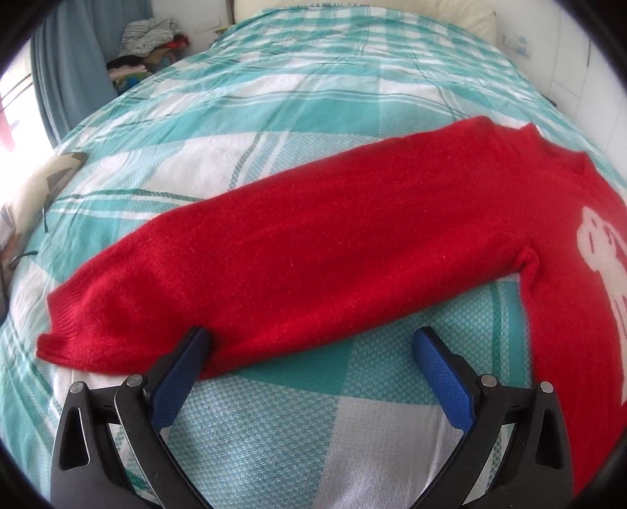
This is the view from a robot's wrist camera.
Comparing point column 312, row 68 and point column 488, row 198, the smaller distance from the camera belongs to point column 488, row 198.
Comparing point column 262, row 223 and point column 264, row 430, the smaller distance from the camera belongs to point column 264, row 430.
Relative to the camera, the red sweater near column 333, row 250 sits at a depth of 4.2 inches.
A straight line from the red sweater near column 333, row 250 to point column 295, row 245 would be 0.7 inches long.
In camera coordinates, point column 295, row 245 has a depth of 4.3 inches.
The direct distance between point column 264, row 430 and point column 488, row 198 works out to 6.8 inches.
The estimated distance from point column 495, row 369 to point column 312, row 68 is 16.2 inches.
